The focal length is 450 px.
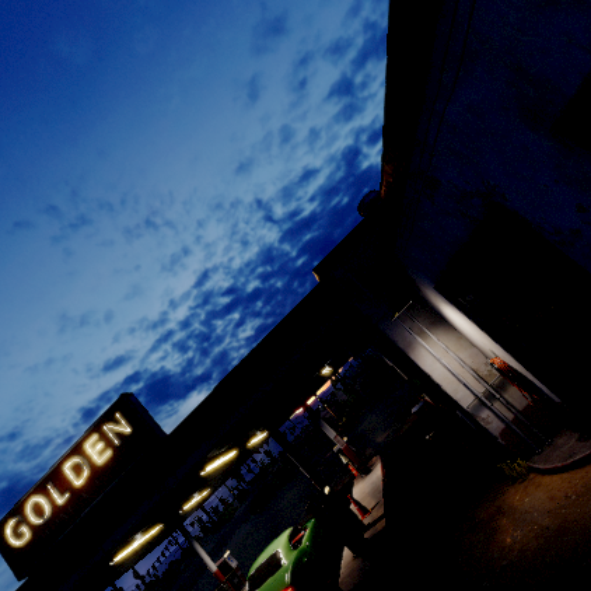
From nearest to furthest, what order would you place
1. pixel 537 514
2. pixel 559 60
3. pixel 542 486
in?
pixel 559 60 → pixel 537 514 → pixel 542 486

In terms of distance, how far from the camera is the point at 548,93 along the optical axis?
229 cm

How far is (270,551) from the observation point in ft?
37.6

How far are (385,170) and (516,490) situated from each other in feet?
19.6

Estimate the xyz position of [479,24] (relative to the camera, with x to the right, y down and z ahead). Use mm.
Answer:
(865, -1280, 2276)

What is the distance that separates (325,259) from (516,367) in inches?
145

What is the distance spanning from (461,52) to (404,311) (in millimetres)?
6049

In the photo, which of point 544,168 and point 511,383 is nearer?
point 544,168

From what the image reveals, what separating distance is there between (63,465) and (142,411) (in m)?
2.56

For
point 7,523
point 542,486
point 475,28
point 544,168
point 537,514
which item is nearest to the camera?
point 475,28

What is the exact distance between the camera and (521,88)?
7.88 feet

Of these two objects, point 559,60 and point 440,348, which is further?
point 440,348

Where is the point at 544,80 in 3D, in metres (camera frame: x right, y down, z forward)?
(1.15, -1.00, 2.25)

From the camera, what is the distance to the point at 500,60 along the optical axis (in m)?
2.36

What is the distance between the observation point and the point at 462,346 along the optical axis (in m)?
8.08

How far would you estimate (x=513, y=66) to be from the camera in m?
2.33

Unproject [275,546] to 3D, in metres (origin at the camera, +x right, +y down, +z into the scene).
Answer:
(-0.57, 6.68, 11.50)

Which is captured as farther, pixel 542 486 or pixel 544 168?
pixel 542 486

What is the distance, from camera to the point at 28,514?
1100 cm

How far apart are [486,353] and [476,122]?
5.65m

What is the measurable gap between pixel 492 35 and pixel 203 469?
11356 mm

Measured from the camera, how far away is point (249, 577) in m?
11.2

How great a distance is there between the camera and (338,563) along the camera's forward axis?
11660 millimetres
